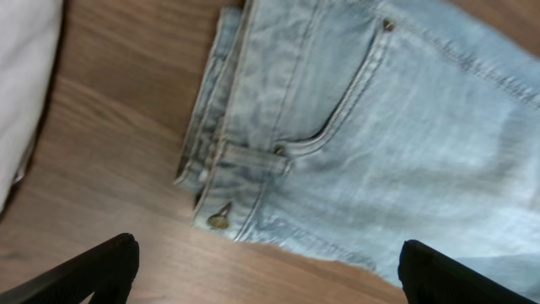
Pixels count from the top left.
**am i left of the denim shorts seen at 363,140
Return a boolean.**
True

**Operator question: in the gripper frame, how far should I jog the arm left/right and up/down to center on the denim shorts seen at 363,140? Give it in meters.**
Right: 0.082 meters, down: 0.025 meters

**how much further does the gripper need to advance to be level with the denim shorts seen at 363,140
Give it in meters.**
0.152 meters

